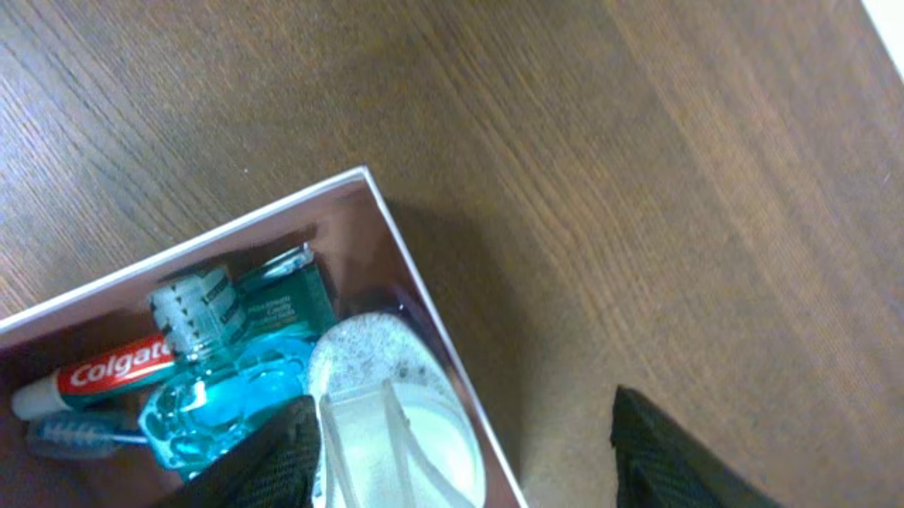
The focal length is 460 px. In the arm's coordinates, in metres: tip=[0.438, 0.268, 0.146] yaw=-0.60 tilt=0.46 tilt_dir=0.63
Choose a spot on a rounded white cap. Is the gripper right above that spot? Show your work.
Rounded white cap: at (38, 402)
Spot straight below the gripper: (402, 319)
Error right in the image ≈ -0.163 m
Error up in the image ≈ -0.033 m
Image right, in the arm's axes = (cos(yaw), sin(yaw)) = (cos(-0.60), sin(-0.60)) = (0.825, -0.565)
Image up, in the arm's axes = (-sin(yaw), cos(yaw)) = (0.565, 0.825)
Move = error right × image right + error up × image up = -0.163 × (0.825, -0.565) + (-0.033) × (0.565, 0.825) = (-0.153, 0.065) m
New position = tip + move = (0.438, 0.268) + (-0.153, 0.065) = (0.285, 0.333) m
Length of the move = √((-0.153)² + 0.065²) = 0.166 m
Lined up (within 0.02 m)? 0.166 ≥ 0.02, so no
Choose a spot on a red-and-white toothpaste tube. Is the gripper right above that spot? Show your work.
Red-and-white toothpaste tube: at (136, 366)
Spot straight below the gripper: (402, 319)
Error right in the image ≈ -0.122 m
Error up in the image ≈ -0.017 m
Image right, in the arm's axes = (cos(yaw), sin(yaw)) = (cos(-0.60), sin(-0.60)) = (0.825, -0.565)
Image up, in the arm's axes = (-sin(yaw), cos(yaw)) = (0.565, 0.825)
Move = error right × image right + error up × image up = -0.122 × (0.825, -0.565) + (-0.017) × (0.565, 0.825) = (-0.110, 0.055) m
New position = tip + move = (0.438, 0.268) + (-0.110, 0.055) = (0.328, 0.323) m
Length of the move = √((-0.110)² + 0.055²) = 0.123 m
Lined up (within 0.02 m)? 0.123 ≥ 0.02, so no
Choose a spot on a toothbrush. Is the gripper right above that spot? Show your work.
Toothbrush: at (71, 435)
Spot straight below the gripper: (402, 319)
Error right in the image ≈ -0.149 m
Error up in the image ≈ -0.048 m
Image right, in the arm's axes = (cos(yaw), sin(yaw)) = (cos(-0.60), sin(-0.60)) = (0.825, -0.565)
Image up, in the arm's axes = (-sin(yaw), cos(yaw)) = (0.565, 0.825)
Move = error right × image right + error up × image up = -0.149 × (0.825, -0.565) + (-0.048) × (0.565, 0.825) = (-0.150, 0.045) m
New position = tip + move = (0.438, 0.268) + (-0.150, 0.045) = (0.288, 0.313) m
Length of the move = √((-0.150)² + 0.045²) = 0.157 m
Lined up (within 0.02 m)? 0.157 ≥ 0.02, so no
